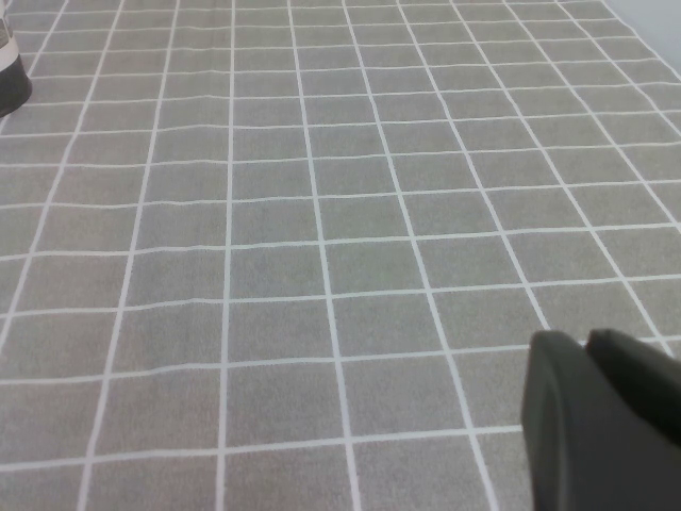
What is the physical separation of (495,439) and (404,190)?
0.541ft

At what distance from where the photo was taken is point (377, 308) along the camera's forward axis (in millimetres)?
301

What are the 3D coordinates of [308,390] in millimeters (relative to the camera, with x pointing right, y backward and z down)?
(-10, -266, 53)

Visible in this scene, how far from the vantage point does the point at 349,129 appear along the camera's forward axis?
42.1 centimetres

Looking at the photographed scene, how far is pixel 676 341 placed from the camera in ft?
0.951

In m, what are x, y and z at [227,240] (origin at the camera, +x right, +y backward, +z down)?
(-0.055, -0.336, -0.012)

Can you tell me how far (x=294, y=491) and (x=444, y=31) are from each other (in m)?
0.423

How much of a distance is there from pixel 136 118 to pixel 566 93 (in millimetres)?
299

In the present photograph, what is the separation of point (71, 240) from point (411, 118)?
0.746 ft

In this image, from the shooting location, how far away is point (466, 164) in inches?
15.44

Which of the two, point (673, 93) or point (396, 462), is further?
point (673, 93)

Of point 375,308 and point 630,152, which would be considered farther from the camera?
point 630,152

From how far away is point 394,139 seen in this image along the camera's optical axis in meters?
0.411

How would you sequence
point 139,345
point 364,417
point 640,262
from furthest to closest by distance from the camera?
point 640,262 → point 139,345 → point 364,417

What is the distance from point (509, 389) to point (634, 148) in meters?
0.221

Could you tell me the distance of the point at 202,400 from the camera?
10.30 inches

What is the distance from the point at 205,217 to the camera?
0.350 metres

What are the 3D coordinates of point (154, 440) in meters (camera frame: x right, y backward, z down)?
(-0.068, -0.248, 0.068)

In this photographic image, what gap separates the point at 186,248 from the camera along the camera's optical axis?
33.1 centimetres

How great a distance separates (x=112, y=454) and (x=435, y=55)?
384 millimetres

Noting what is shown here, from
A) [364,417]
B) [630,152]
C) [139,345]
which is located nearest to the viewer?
[364,417]

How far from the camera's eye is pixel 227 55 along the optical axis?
0.495 meters

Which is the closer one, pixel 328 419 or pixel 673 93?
pixel 328 419
